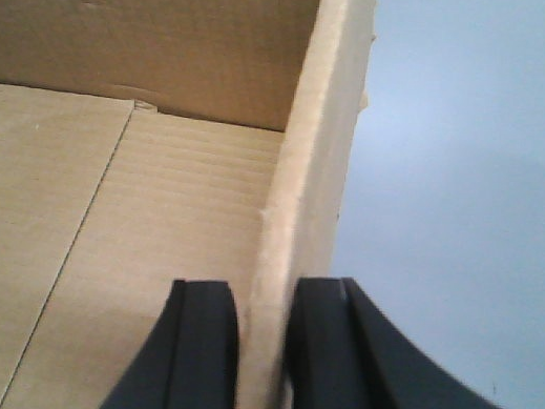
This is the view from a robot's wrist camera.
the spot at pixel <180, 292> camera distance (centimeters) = 10
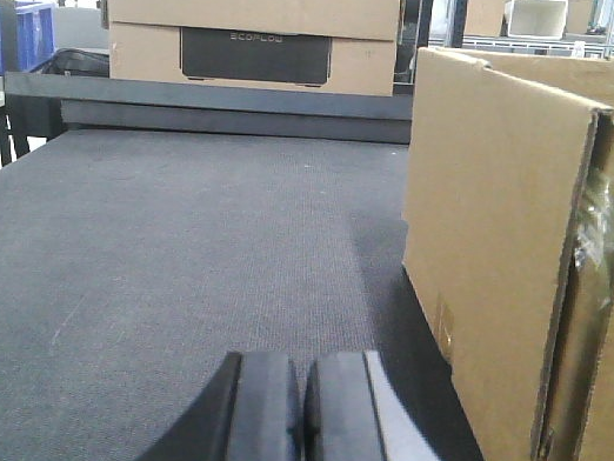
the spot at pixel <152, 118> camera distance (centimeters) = 93
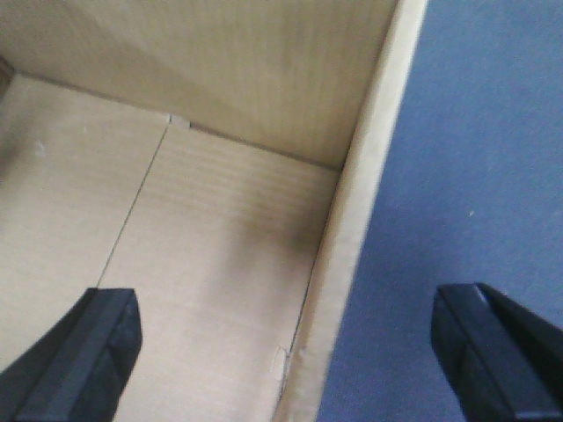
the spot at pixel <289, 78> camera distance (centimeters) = 24
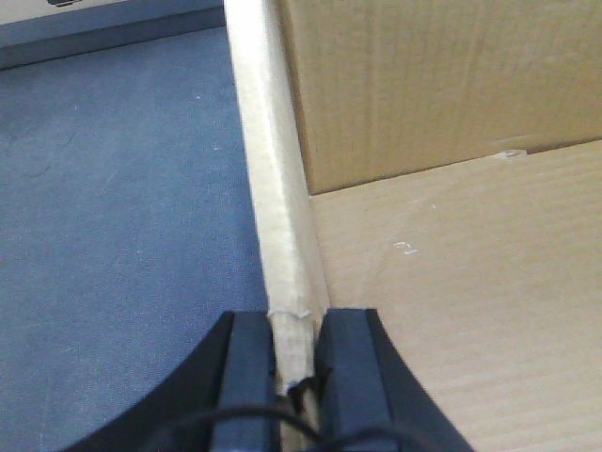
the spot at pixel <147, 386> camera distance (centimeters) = 41
